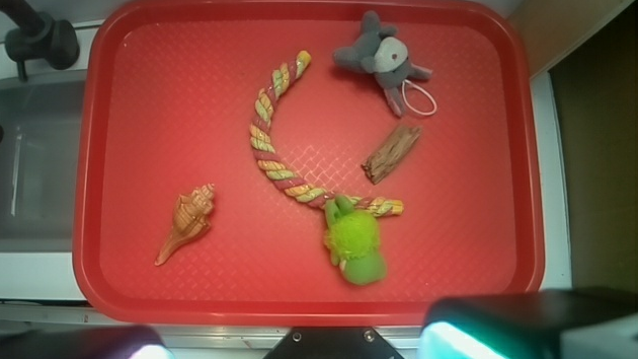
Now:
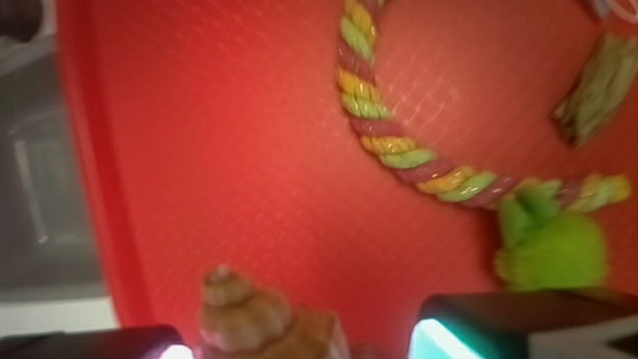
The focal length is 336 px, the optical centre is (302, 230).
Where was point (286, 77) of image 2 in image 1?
[222, 124]
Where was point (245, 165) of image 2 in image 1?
[189, 168]
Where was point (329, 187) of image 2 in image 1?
[237, 187]
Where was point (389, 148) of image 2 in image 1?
[271, 167]
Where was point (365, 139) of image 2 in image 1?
[259, 162]
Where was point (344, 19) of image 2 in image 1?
[257, 100]
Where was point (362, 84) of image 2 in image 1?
[261, 133]
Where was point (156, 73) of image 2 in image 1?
[146, 107]
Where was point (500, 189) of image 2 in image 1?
[327, 196]
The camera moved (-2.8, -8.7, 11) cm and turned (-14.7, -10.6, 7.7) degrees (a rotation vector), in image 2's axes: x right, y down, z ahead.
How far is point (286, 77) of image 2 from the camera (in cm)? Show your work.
Same point in image 1: (222, 124)
Lens distortion: small
Corrected for the turn = (222, 124) rotated by (14.7, 10.6, -7.7) degrees = (260, 33)
Shift in y = 33 - 77 = -44 px
Pixels from centre = 33 - 230 = -197 px
Depth = (focal length * move down - pixels from centre * move ahead) / shift = (336 * (-8.7) - (-197) * 11) / (-44) = (-2923.2 - (-2167)) / (-44) = -756.2 / (-44) = 17.2 cm
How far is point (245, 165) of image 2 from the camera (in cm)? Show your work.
Same point in image 1: (189, 168)
Lens distortion: small
Corrected for the turn = (189, 168) rotated by (14.7, 10.6, -7.7) degrees = (236, 90)
Shift in y = 90 - 165 = -75 px
Pixels from centre = 90 - 230 = -140 px
Depth = (focal length * move down - pixels from centre * move ahead) / shift = (336 * (-8.7) - (-140) * 11) / (-75) = (-2923.2 - (-1540)) / (-75) = -1383.2 / (-75) = 18.4 cm
